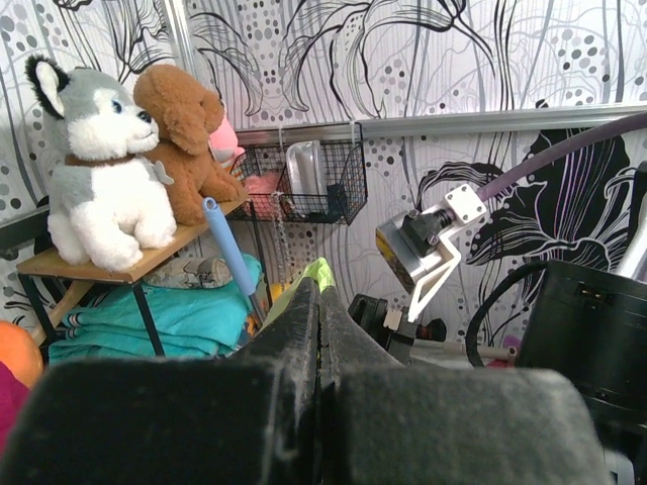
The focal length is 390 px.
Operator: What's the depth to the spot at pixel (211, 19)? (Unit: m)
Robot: ~0.778 m
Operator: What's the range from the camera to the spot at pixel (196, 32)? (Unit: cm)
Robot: ~80.3 cm
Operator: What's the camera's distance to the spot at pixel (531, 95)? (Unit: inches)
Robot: ~25.2 in
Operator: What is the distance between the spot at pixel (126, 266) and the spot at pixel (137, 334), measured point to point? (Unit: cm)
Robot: ~12.5 cm
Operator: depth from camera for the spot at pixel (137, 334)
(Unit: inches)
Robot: ~21.1 in
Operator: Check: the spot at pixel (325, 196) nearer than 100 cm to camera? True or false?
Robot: True
